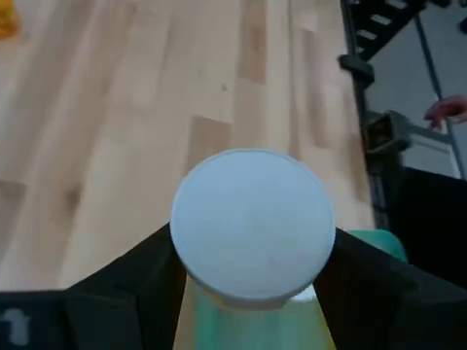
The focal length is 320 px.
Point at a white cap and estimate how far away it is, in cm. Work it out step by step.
Pixel: (254, 225)
Edges: (195, 167), (310, 283)
Apparent size = sqrt((310 - 195)^2 + (283 - 167)^2) = 163 px
True size: about 4.4 cm
Distance = focal length * true size / apparent size = 320 * 4.4 / 163 = 8.6 cm
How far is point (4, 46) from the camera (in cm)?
31.6
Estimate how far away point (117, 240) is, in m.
0.279
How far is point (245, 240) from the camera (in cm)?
8.4
